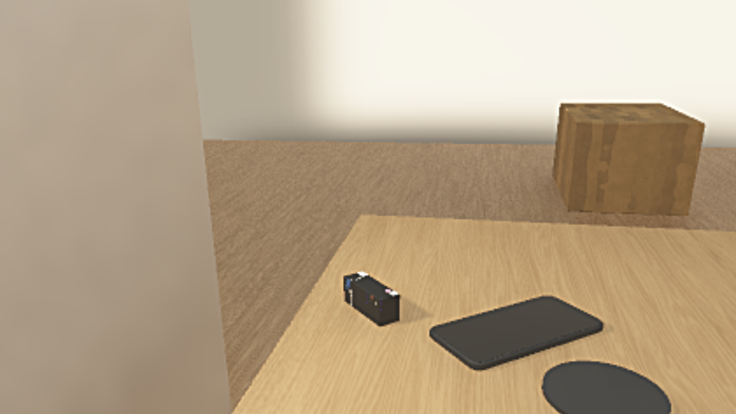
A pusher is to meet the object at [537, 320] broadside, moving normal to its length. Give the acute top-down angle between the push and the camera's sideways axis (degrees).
61
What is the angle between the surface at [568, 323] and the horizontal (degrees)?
1
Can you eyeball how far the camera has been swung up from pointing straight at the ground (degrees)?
73
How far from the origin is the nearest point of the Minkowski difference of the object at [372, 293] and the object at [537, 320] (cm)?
3.6
